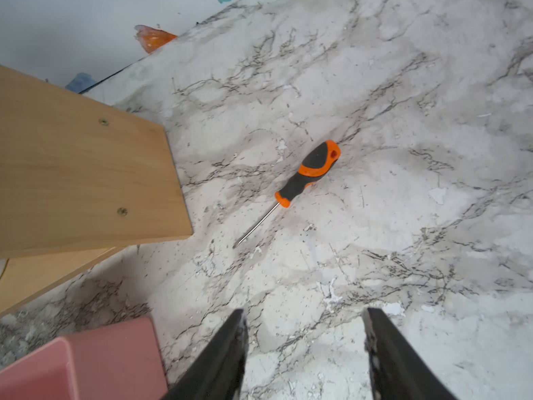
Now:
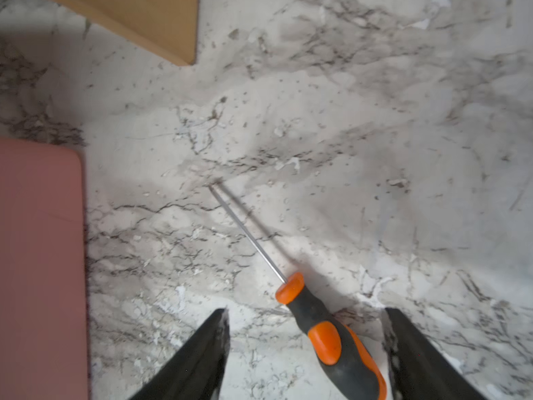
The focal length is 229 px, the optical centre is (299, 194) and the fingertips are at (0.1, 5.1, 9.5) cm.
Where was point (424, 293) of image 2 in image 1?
[355, 275]
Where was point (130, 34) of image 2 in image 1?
[157, 239]
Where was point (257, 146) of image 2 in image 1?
[237, 253]
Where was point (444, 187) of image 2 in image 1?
[329, 216]
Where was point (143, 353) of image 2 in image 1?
out of view
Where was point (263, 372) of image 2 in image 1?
[301, 394]
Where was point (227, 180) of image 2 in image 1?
[229, 280]
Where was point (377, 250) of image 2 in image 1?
[319, 267]
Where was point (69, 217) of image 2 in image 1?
[152, 358]
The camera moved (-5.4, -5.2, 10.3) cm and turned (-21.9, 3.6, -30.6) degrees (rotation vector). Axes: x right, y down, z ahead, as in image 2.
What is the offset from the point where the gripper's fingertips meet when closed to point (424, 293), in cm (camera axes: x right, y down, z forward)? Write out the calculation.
Match in image 1: (355, 275)
Lens distortion: small
Corrected for the turn = (355, 275) rotated by (21.9, -3.6, 30.6) degrees = (314, 200)
Disparity in x = 314 - 424 = -110 px
Pixels from centre = 314 - 299 = 15 px
Depth = (focal length · move right - pixels from centre · move ahead) / disparity = (229 · (-5.4) - 15 · 10.3) / (-110) = (-1236.6 - 154.5) / (-110) = -1391.1 / (-110) = 12.6 cm
Right of the camera ≈ 6.9 cm
Down from the camera ≈ 5.1 cm
From the fingertips = (right, down, depth) - fingertips = (6.9, 5.1, 12.6) - (0.1, 5.1, 9.5) = (6.8, 0.0, 3.1) cm
Between the fingers? no
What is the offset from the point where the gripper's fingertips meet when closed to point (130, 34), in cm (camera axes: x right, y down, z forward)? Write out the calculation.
Match in image 1: (157, 239)
Lens distortion: small, but non-square pixels can throw off triangulation
Estimated depth ≈ 10.7 cm
Right of the camera ≈ -8.0 cm
Down from the camera ≈ -7.0 cm
From the fingertips = (right, down, depth) - fingertips = (-8.0, -7.0, 10.7) - (0.1, 5.1, 9.5) = (-8.1, -12.1, 1.2) cm
Between the fingers? no
